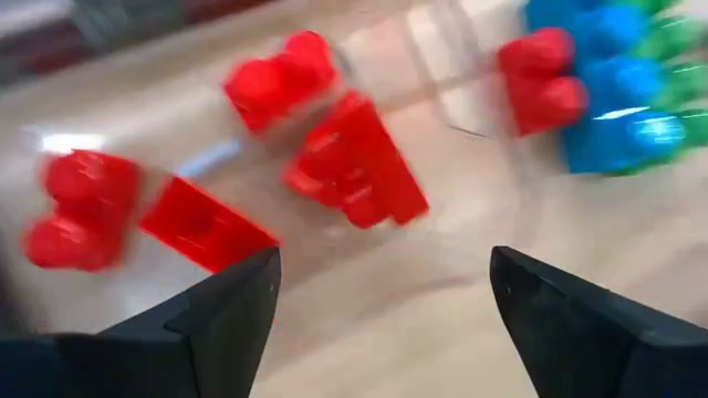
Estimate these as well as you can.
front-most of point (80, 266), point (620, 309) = point (620, 309)
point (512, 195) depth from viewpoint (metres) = 0.250
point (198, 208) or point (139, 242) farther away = point (139, 242)
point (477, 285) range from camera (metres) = 0.243
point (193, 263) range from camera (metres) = 0.214
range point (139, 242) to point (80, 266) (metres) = 0.037
